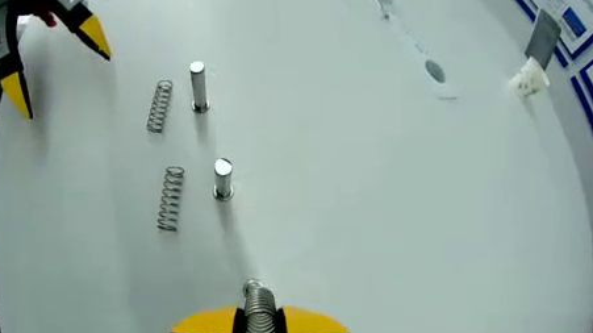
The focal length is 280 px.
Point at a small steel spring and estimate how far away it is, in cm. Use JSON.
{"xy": [172, 180], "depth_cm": 22.6}
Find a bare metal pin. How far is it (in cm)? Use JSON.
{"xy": [196, 69], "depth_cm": 19.7}
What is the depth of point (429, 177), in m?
0.264
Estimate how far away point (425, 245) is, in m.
0.238
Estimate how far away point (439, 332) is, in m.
0.210
